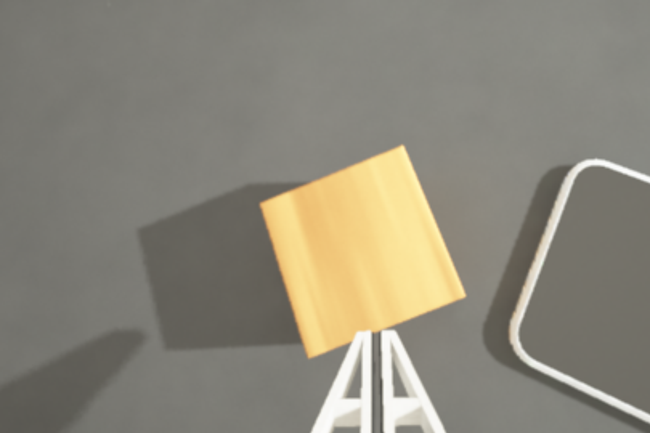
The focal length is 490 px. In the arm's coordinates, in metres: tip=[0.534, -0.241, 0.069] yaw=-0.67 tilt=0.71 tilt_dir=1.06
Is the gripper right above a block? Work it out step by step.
Block: at (358, 252)
Going straight down, the gripper lands at: (402, 320)
Offset right in the image ≈ -0.008 m
Offset up in the image ≈ 0.021 m
Image right, in the arm's axes = (cos(yaw), sin(yaw)) = (cos(-0.67), sin(-0.67)) = (0.784, -0.621)
Image up, in the arm's axes = (-sin(yaw), cos(yaw)) = (0.621, 0.784)
Move = offset right × image right + offset up × image up = -0.008 × (0.784, -0.621) + 0.021 × (0.621, 0.784) = (0.007, 0.021) m
Goal = tip + move = (0.534, -0.241) + (0.007, 0.021) = (0.541, -0.220) m
Length of the move = √(0.007² + 0.021²) = 0.022 m
Lined up (within 0.02 m)? 0.022 ≥ 0.02, so no
